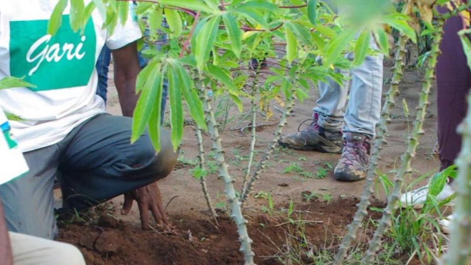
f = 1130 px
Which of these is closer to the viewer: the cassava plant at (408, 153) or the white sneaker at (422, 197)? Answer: The cassava plant.
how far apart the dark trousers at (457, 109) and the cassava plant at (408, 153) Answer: ~110 cm.
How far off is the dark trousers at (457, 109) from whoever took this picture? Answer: ~422 cm.
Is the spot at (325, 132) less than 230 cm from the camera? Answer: No.
